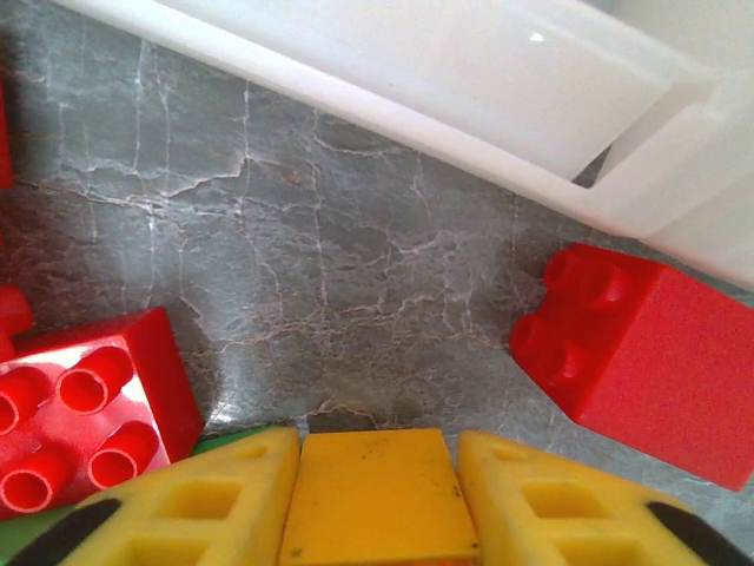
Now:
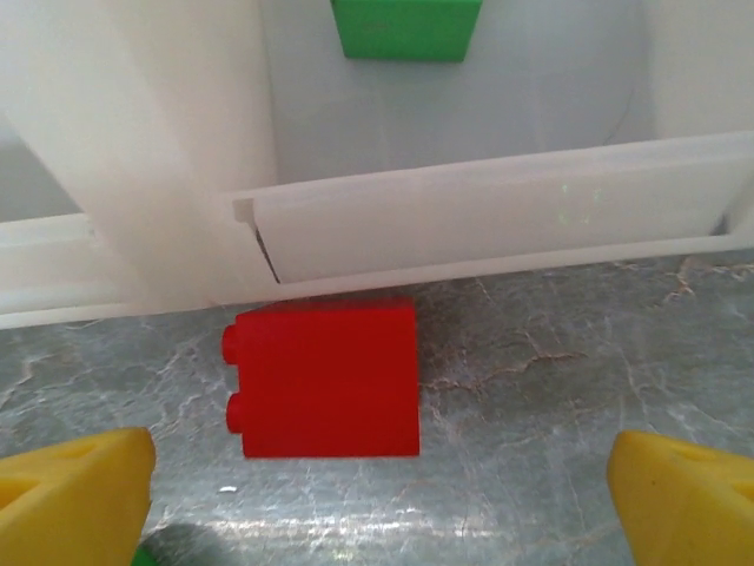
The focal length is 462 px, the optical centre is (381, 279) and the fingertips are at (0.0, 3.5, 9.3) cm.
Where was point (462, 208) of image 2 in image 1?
out of view
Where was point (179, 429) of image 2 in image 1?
[389, 325]
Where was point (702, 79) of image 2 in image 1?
out of view
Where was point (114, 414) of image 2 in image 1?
[323, 272]
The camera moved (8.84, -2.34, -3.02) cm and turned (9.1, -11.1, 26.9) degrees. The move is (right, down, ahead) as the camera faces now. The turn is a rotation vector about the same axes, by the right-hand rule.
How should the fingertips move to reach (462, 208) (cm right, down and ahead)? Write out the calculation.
Same point in image 1: out of view, so can't triangulate
Estimated depth ≈ 8.2 cm
Right of the camera = (x − centre x) × depth ÷ focal length = (462 − 381) × 8.2 ÷ 462 = 1.4 cm
Down from the camera = (y − centre y) × depth ÷ focal length = (208 − 279) × 8.2 ÷ 462 = -1.3 cm
From the fingertips = (right, down, depth) − fingertips = (1.4, -1.3, 8.2) − (0.0, 3.5, 9.3) = (1.4, -4.8, -1.1) cm
Between the fingers? no
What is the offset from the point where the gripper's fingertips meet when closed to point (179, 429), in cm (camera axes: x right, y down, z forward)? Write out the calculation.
Same point in image 1: (389, 325)
Lens distortion: small
Without the rotation = (389, 325) rotated by (-9.1, 11.1, -26.9) degrees = (517, 370)
Parallax in x = 517 − 179 = 338 px
Pixels from centre = 517 − 381 = 136 px
Depth = (focal length × move right − pixels from centre × move ahead) ÷ parallax = (462 × 8.84 − 136 × (-3.02)) ÷ 338 = (4084.08 − (-410.72)) ÷ 338 = 4494.8 ÷ 338 = 13.3 cm
Right of the camera = (x − centre x) × depth ÷ focal length = (179 − 381) × 13.3 ÷ 462 = -5.8 cm
Down from the camera = (y − centre y) × depth ÷ focal length = (429 − 279) × 13.3 ÷ 462 = 4.3 cm
From the fingertips = (right, down, depth) − fingertips = (-5.8, 4.3, 13.3) − (0.0, 3.5, 9.3) = (-5.8, 0.8, 4.0) cm
Between the fingers? no
